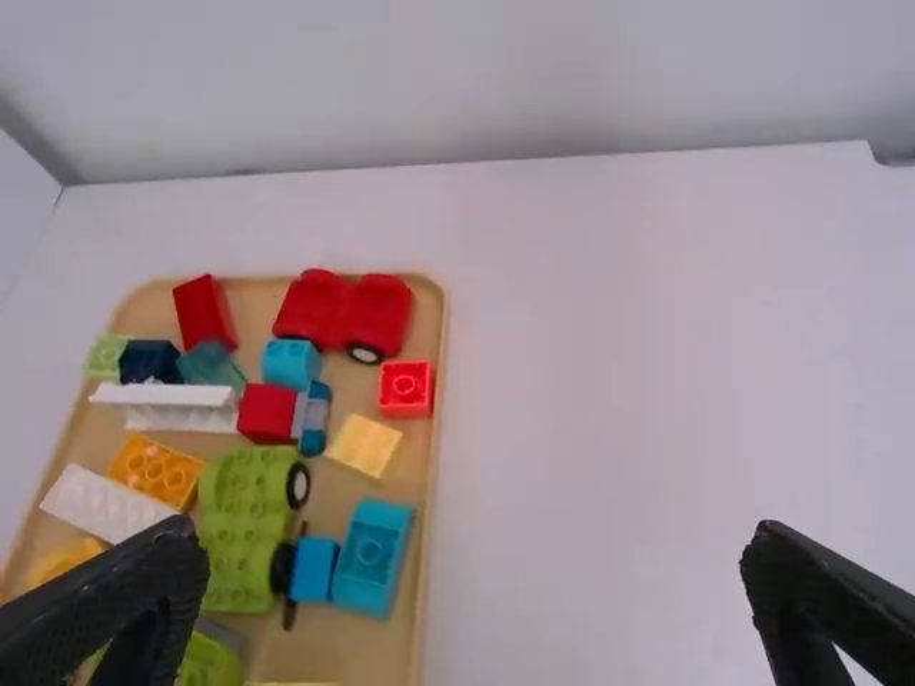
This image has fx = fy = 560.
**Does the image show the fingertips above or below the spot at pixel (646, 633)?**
above

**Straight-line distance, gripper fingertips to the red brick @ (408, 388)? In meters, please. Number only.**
0.274

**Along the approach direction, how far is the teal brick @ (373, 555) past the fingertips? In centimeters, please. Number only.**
15.7

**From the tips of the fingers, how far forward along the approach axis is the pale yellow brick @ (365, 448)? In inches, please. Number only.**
8.3

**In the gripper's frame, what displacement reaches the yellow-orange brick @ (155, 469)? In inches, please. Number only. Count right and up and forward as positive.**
(-8.0, -6.1, 8.5)

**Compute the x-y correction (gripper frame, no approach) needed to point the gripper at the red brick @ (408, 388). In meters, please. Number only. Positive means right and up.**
(-0.041, -0.111)

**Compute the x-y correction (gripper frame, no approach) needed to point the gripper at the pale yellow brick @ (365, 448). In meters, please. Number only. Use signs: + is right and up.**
(-0.065, -0.133)

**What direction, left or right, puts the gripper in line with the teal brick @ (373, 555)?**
left

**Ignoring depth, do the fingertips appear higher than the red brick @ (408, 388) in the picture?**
no

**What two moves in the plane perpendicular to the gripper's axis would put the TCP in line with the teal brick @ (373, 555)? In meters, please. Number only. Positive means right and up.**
(-0.054, -0.167)

